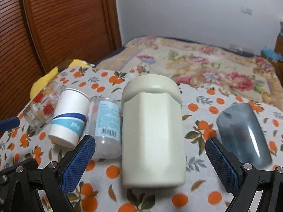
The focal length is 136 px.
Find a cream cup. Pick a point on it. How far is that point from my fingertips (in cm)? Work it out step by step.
Where the fingertips would meet: pixel (151, 135), depth ~ 12.9 cm
Cream cup: pixel (153, 137), depth ~ 13.1 cm
Ahead = object depth - fingertip depth = 13.1 - 12.9 = 0.2 cm
Right of the fingertips ~ 0.2 cm
Down from the fingertips ~ 0.3 cm
Total distance = sqrt(ahead**2 + right**2 + down**2) = sqrt(0.2**2 + 0.2**2 + 0.3**2) = 0.4 cm
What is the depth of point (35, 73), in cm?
59.5
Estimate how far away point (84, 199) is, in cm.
13.5
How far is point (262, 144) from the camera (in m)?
0.12
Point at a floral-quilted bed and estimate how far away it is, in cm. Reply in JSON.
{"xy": [198, 59], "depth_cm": 94.2}
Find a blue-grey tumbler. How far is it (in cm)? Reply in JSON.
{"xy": [243, 132], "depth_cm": 14.0}
